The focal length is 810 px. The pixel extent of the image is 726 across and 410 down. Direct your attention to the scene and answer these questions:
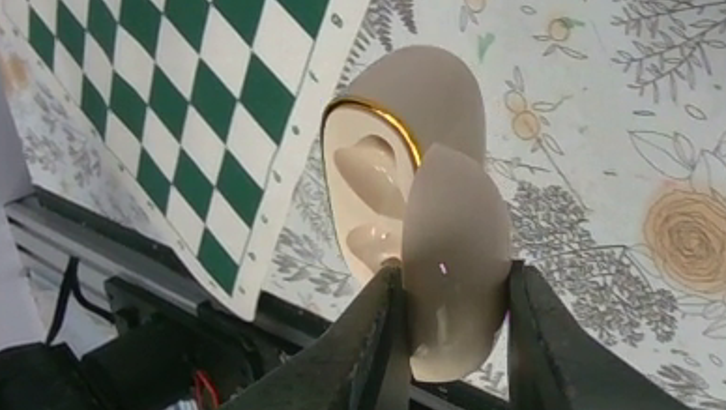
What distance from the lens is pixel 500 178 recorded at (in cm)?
32.9

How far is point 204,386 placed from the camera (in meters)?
0.604

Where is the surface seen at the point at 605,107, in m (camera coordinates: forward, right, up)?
(0.279, 0.086, 0.034)

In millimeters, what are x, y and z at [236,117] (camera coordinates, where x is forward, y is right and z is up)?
(457, -68, 49)

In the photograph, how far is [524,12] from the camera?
290 millimetres

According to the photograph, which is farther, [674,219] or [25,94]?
[25,94]

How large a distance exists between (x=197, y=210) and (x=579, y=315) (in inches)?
11.25

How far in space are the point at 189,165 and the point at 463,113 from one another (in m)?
0.391

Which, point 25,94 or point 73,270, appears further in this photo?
point 25,94

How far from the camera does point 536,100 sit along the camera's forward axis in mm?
300

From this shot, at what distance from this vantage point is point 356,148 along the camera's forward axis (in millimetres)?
145

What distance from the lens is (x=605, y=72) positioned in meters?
0.273

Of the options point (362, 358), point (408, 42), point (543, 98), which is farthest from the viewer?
point (408, 42)

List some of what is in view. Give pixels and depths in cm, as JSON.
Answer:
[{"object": "charging case", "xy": [386, 160], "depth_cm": 14.2}]

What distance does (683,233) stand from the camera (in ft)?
0.897

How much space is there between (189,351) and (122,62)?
20.8cm

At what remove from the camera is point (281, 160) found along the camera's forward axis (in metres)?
0.440

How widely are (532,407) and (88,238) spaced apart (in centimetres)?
63.2
